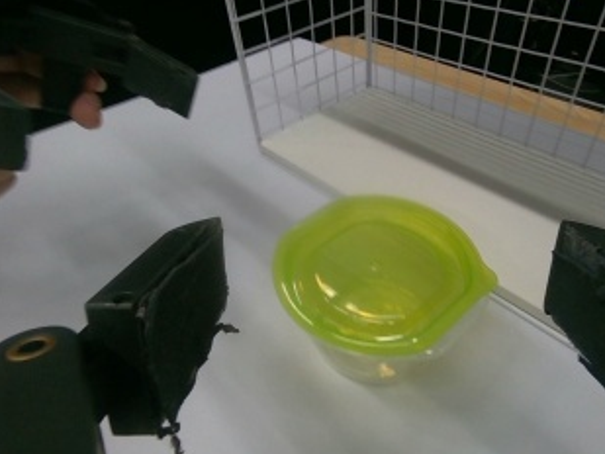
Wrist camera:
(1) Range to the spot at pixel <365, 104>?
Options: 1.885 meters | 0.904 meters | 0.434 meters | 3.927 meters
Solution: 0.434 meters
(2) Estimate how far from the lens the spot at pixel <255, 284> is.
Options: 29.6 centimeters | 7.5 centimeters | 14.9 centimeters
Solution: 29.6 centimeters
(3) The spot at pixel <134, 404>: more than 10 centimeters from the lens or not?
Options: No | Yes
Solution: No
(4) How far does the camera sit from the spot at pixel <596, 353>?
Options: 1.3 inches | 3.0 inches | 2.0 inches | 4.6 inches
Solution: 3.0 inches
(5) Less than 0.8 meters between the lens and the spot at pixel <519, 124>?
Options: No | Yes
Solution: Yes
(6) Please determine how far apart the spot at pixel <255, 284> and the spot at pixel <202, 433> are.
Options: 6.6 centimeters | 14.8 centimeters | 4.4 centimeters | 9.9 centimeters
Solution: 9.9 centimeters
